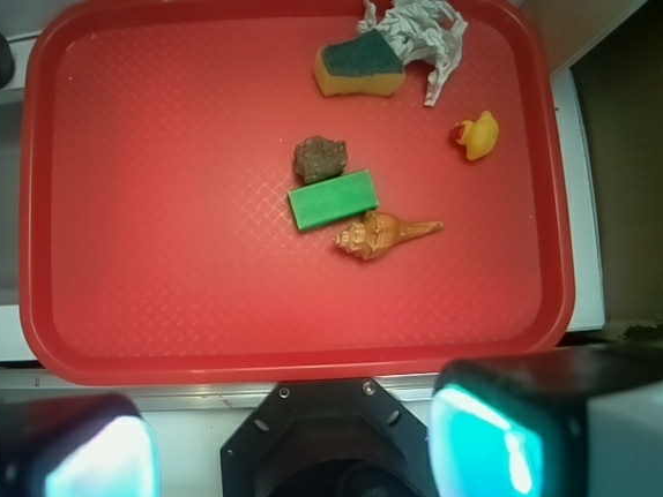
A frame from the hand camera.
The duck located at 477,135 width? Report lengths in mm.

30 millimetres

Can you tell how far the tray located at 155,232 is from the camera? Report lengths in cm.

28.8 centimetres

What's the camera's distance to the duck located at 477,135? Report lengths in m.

0.271 metres

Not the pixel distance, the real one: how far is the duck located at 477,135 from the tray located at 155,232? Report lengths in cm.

25.0 centimetres

